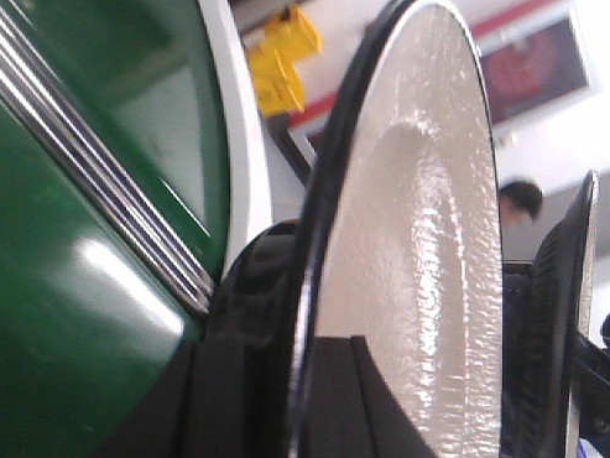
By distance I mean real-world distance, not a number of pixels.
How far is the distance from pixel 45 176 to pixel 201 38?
0.566 metres

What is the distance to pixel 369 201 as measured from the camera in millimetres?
185

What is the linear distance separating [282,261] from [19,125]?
49.3 centimetres

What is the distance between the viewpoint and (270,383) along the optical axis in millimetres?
88

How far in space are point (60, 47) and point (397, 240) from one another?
604 mm

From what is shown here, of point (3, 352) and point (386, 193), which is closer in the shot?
point (386, 193)

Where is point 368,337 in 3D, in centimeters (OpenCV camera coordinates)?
(2.1, 3.6, 20.1)

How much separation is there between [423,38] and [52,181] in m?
0.450

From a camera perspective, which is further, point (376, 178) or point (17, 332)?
point (17, 332)

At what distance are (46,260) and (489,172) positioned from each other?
1.219 ft

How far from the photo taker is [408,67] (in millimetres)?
167

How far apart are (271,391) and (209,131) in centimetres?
86.9

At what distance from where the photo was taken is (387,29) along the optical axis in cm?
12.8

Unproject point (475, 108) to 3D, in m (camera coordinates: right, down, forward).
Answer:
(0.062, -0.044, 0.227)

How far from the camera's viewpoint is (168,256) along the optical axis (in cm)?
68.4

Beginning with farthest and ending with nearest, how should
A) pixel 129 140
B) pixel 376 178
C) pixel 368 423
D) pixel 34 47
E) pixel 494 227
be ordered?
1. pixel 129 140
2. pixel 34 47
3. pixel 494 227
4. pixel 376 178
5. pixel 368 423

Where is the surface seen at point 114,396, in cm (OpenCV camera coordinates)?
(-15.6, 13.7, 49.2)

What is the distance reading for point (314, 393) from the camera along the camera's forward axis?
0.089 m

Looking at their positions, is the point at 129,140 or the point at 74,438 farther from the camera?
the point at 129,140

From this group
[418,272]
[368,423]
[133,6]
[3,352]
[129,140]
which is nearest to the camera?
[368,423]

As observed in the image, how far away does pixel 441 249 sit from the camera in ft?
0.755

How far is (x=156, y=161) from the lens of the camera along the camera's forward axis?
0.746 m

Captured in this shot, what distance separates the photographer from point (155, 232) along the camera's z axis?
2.203ft
